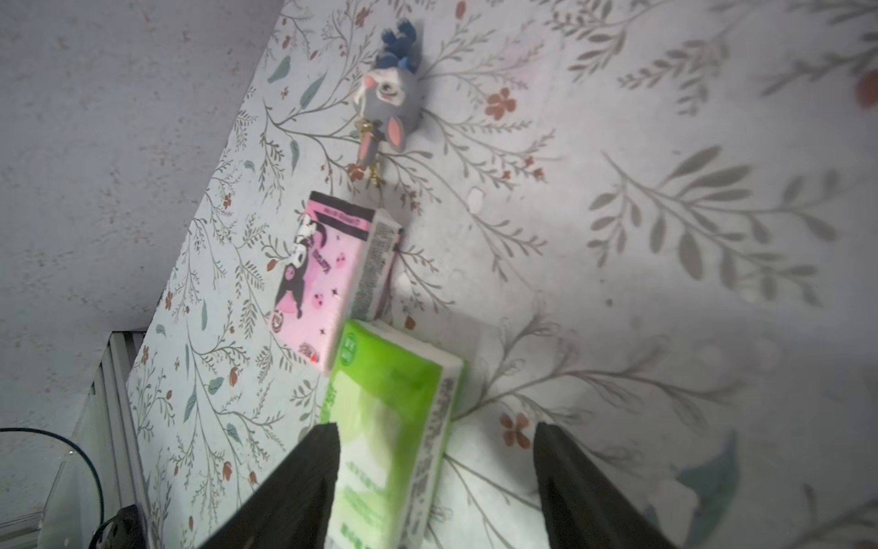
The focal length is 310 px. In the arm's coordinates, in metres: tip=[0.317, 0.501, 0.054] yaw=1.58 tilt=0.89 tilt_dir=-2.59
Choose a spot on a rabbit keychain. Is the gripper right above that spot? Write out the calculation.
Rabbit keychain: pixel (390, 95)
Spot straight below the gripper: (479, 425)
Error right in the image ~ -0.026 m
Error up in the image ~ 0.134 m
Image right, in the arm's axes = (cos(yaw), sin(yaw)) = (cos(1.58), sin(1.58)) = (-0.009, 1.000)
Image up, in the arm's axes = (-sin(yaw), cos(yaw)) = (-1.000, -0.009)
Move = error right * image right + error up * image up = -0.026 * (-0.009, 1.000) + 0.134 * (-1.000, -0.009) = (-0.134, -0.027) m
New position = tip + move = (0.317, 0.501) + (-0.134, -0.027) = (0.183, 0.474) m
Length of the move = sqrt((-0.134)**2 + (-0.027)**2) = 0.137 m
Lined up (within 0.02 m)? 0.137 >= 0.02, so no
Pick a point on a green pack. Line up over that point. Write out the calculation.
Green pack: pixel (390, 427)
Spot straight below the gripper: (479, 425)
Error right in the image ~ -0.021 m
Error up in the image ~ 0.002 m
Image right, in the arm's axes = (cos(yaw), sin(yaw)) = (cos(1.58), sin(1.58)) = (-0.009, 1.000)
Image up, in the arm's axes = (-sin(yaw), cos(yaw)) = (-1.000, -0.009)
Move = error right * image right + error up * image up = -0.021 * (-0.009, 1.000) + 0.002 * (-1.000, -0.009) = (-0.002, -0.021) m
New position = tip + move = (0.317, 0.501) + (-0.002, -0.021) = (0.315, 0.480) m
Length of the move = sqrt((-0.002)**2 + (-0.021)**2) = 0.021 m
Lined up before moving (within 0.02 m)? 0.021 >= 0.02, so no
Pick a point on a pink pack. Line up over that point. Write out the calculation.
Pink pack: pixel (322, 280)
Spot straight below the gripper: (479, 425)
Error right in the image ~ -0.063 m
Error up in the image ~ 0.056 m
Image right, in the arm's axes = (cos(yaw), sin(yaw)) = (cos(1.58), sin(1.58)) = (-0.009, 1.000)
Image up, in the arm's axes = (-sin(yaw), cos(yaw)) = (-1.000, -0.009)
Move = error right * image right + error up * image up = -0.063 * (-0.009, 1.000) + 0.056 * (-1.000, -0.009) = (-0.055, -0.064) m
New position = tip + move = (0.317, 0.501) + (-0.055, -0.064) = (0.262, 0.437) m
Length of the move = sqrt((-0.055)**2 + (-0.064)**2) = 0.084 m
Lined up before moving (within 0.02 m)? 0.084 >= 0.02, so no
